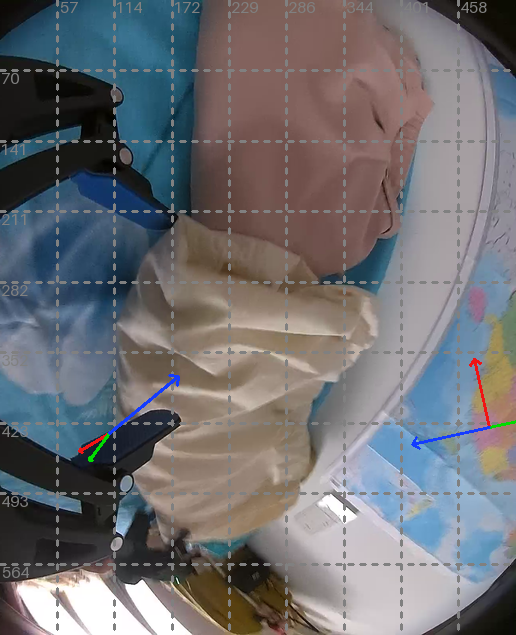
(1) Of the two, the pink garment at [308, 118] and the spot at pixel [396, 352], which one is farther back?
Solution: the spot at pixel [396, 352]
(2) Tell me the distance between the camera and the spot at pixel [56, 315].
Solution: 0.116 metres
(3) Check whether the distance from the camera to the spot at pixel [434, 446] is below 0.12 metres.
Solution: no
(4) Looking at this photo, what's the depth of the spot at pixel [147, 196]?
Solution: 0.078 metres
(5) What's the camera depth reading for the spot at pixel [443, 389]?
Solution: 0.229 metres
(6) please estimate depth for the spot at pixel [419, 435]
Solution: 0.259 metres
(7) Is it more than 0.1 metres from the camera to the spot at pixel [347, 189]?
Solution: yes
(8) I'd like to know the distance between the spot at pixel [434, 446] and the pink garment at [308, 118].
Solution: 0.408 metres
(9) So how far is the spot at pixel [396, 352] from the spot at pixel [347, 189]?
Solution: 0.237 metres
